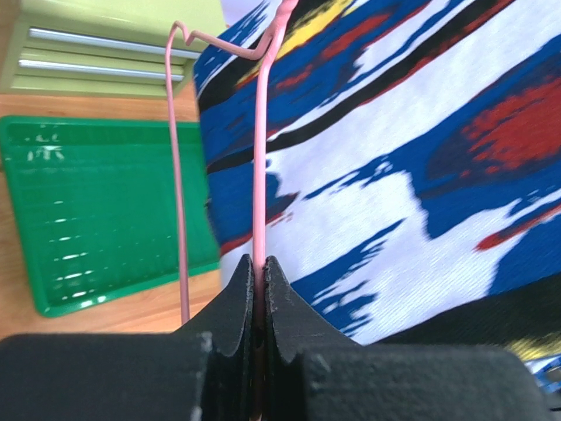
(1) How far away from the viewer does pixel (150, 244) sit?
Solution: 57.8cm
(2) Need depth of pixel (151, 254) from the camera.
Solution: 57.4cm
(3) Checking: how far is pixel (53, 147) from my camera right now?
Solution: 51.9cm
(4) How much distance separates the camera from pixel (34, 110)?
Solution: 52.0cm
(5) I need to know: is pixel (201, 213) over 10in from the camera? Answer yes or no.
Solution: Yes
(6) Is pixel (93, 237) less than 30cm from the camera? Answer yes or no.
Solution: No
